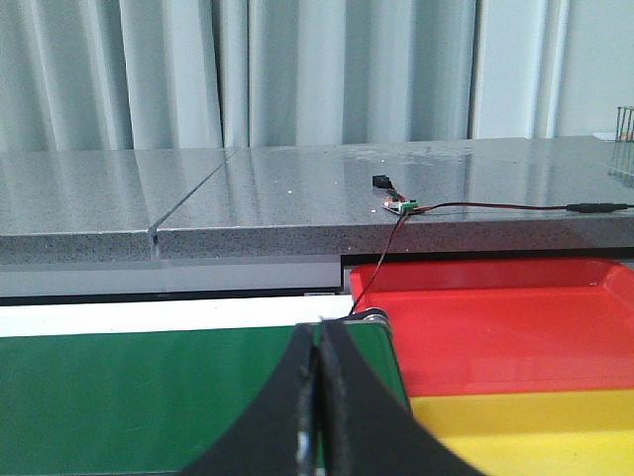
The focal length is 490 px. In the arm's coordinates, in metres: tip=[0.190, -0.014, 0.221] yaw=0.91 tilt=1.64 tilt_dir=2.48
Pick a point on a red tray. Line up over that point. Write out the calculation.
Red tray: pixel (482, 326)
Where the gripper would land: below the picture
Error right in the picture ≈ 0.169 m
Error up in the picture ≈ 0.369 m
Picture right, in the arm's axes = (cos(yaw), sin(yaw)) = (cos(0.91), sin(0.91)) = (0.614, 0.790)
Picture up, in the arm's axes = (-sin(yaw), cos(yaw)) = (-0.790, 0.614)
Move = error right · picture right + error up · picture up = 0.169 · (0.614, 0.790) + 0.369 · (-0.790, 0.614) = (-0.188, 0.360) m
New position = tip + move = (0.190, -0.014) + (-0.188, 0.360) = (0.002, 0.346) m
Length of the move = √((-0.188)² + 0.360²) = 0.406 m
Lined up already (within 0.02 m)? 0.406 ≥ 0.02, so no
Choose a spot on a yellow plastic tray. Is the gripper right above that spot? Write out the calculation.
Yellow plastic tray: pixel (558, 433)
Where the gripper would land: below the picture
Error right in the picture ≈ 0.174 m
Error up in the picture ≈ 0.208 m
Picture right, in the arm's axes = (cos(yaw), sin(yaw)) = (cos(0.91), sin(0.91)) = (0.614, 0.790)
Picture up, in the arm's axes = (-sin(yaw), cos(yaw)) = (-0.790, 0.614)
Move = error right · picture right + error up · picture up = 0.174 · (0.614, 0.790) + 0.208 · (-0.790, 0.614) = (-0.057, 0.265) m
New position = tip + move = (0.190, -0.014) + (-0.057, 0.265) = (0.133, 0.251) m
Length of the move = √((-0.057)² + 0.265²) = 0.271 m
Lined up (within 0.02 m)? 0.271 ≥ 0.02, so no
